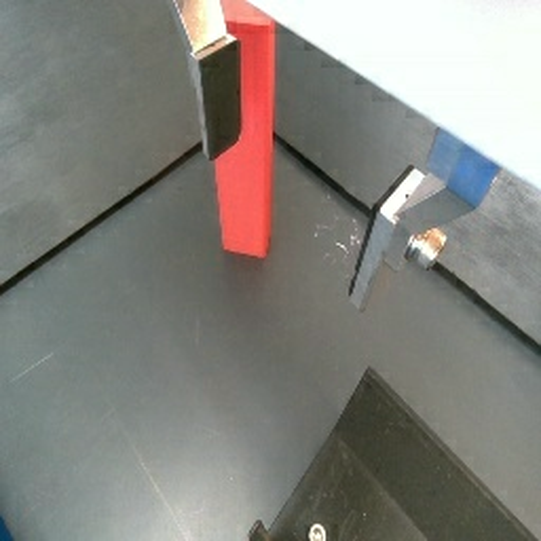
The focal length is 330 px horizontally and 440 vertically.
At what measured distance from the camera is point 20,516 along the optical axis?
0.664ft

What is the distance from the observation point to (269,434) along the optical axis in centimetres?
22.7

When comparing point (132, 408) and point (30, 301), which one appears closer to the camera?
point (132, 408)

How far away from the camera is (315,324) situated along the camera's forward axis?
26.7cm

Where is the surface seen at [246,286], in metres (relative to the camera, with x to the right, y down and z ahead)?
(-0.015, 0.009, 0.284)

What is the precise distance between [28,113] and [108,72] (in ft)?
0.24

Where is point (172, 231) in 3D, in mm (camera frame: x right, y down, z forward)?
(-87, -29, 312)

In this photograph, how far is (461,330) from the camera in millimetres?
265

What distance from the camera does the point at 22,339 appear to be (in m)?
0.26

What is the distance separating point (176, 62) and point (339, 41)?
0.31m

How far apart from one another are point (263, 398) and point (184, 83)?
257 millimetres

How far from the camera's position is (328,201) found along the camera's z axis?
0.33 m

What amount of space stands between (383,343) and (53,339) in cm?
26.0

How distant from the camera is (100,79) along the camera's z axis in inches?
12.02

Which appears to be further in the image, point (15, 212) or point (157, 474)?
point (15, 212)

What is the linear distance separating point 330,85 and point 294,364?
218mm

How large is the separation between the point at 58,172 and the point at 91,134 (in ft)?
0.13

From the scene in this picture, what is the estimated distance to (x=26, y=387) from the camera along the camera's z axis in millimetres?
240

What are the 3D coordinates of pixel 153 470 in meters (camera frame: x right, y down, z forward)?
(-0.073, 0.097, 0.215)

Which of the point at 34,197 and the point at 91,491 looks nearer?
the point at 91,491

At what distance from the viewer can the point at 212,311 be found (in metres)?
0.27
